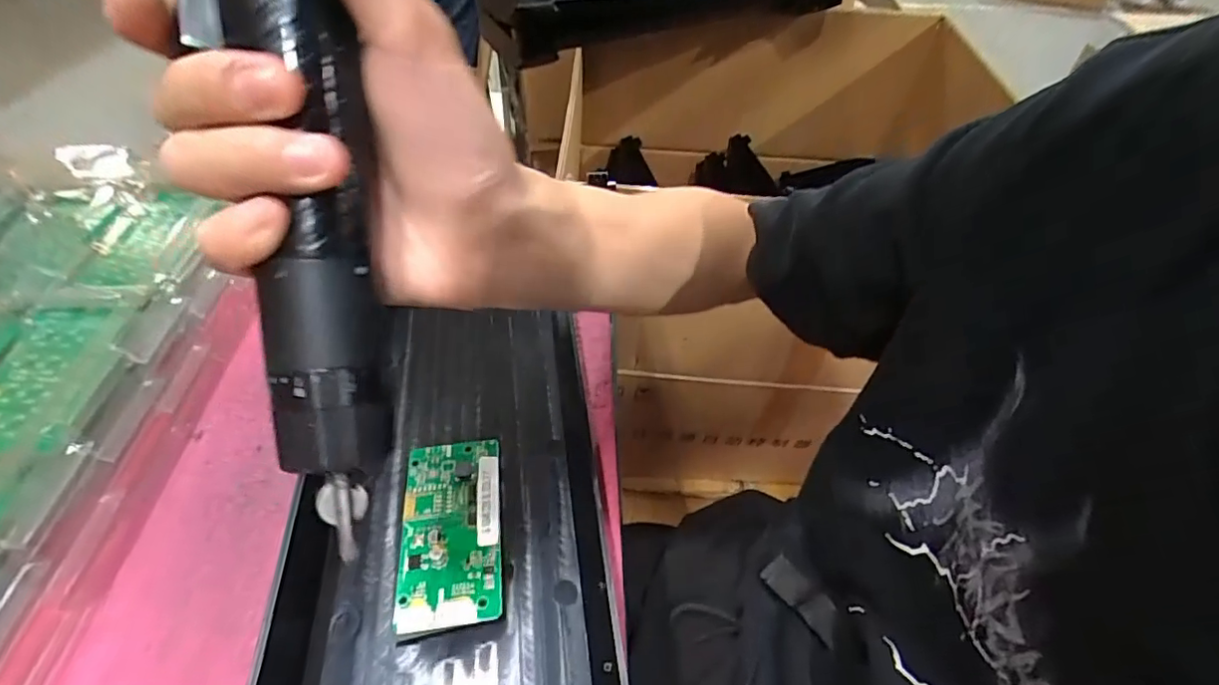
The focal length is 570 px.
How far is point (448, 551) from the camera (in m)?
0.277
